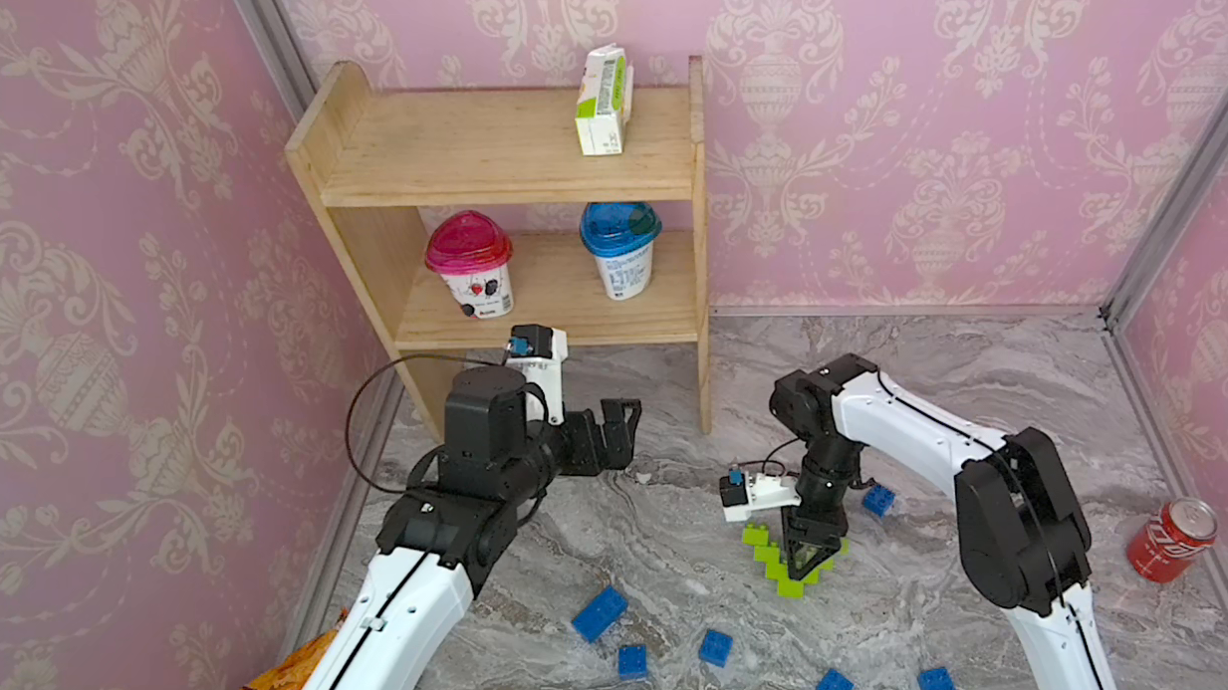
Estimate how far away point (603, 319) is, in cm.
93.3
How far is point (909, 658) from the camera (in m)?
0.87
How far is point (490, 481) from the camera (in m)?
0.58
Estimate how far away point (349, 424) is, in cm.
59.8
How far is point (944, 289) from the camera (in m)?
1.23
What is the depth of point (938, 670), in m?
0.86
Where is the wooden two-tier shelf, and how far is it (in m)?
(374, 189), 0.740 m
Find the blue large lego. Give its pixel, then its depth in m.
(608, 604), 0.900 m
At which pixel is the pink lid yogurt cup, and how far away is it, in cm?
(471, 249), 84.7 cm
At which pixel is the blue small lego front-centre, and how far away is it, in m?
(834, 687), 0.834 m
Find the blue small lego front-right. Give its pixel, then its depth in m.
(938, 687), 0.835 m
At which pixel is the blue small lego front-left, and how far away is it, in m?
(631, 660), 0.855 m
